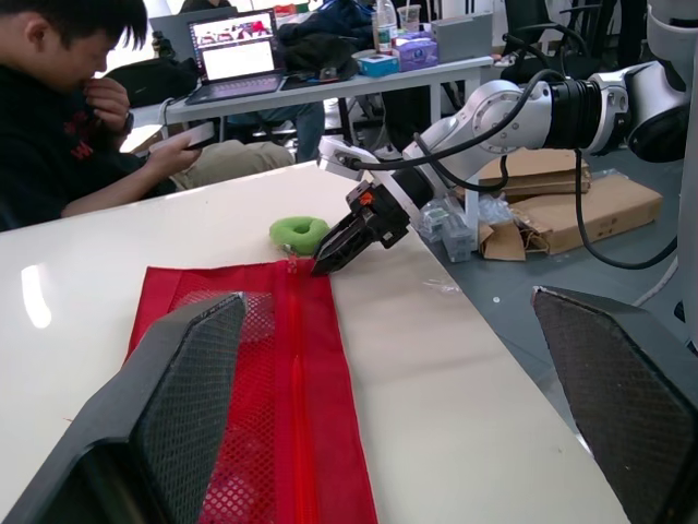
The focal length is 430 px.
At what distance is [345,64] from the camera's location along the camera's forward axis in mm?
1322

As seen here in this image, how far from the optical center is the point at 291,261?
428 mm

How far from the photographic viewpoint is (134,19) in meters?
0.744

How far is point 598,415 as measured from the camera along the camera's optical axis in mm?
78

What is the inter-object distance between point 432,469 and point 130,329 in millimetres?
286

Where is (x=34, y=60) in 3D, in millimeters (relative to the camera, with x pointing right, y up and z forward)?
(-544, 348, 722)

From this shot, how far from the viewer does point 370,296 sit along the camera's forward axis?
0.382 meters

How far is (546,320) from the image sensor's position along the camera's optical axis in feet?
0.327

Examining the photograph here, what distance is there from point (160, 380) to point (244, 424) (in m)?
0.232

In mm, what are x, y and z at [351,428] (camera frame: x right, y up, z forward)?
(0, -103, 268)

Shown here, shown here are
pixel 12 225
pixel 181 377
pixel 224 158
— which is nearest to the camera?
pixel 181 377

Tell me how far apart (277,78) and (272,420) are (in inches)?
52.32

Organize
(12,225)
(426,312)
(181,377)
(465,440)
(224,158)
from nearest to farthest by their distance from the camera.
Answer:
(181,377), (465,440), (426,312), (12,225), (224,158)

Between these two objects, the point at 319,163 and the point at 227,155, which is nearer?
the point at 319,163

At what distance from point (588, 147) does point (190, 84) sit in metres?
1.305

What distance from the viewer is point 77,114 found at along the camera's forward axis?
81.1cm

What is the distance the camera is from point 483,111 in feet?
1.176

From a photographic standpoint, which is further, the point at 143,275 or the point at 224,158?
the point at 224,158

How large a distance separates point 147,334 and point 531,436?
0.821 feet

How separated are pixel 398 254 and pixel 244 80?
4.072 feet

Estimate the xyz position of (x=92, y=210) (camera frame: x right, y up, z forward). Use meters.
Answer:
(-0.473, 0.098, 0.772)

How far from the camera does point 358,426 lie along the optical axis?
275mm

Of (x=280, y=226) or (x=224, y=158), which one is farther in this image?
(x=224, y=158)
